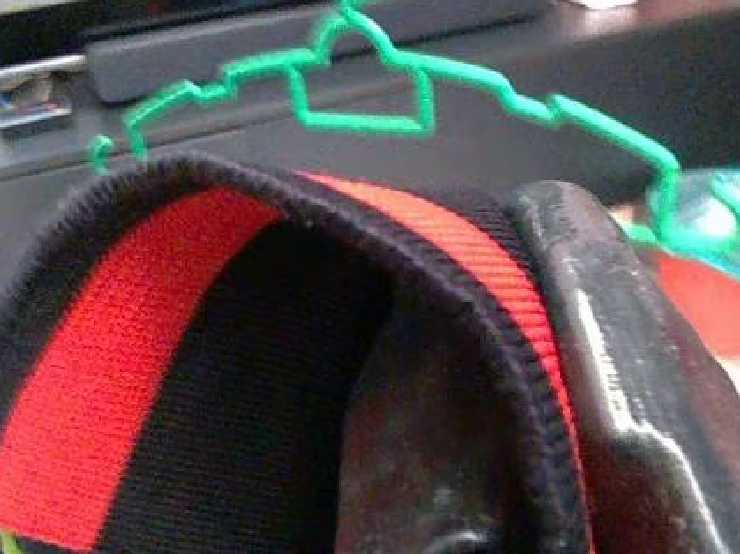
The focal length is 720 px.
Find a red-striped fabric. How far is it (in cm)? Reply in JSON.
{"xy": [92, 385], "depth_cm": 7.5}
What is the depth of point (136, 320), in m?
0.075
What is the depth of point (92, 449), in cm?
7.7
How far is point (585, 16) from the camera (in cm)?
121.4
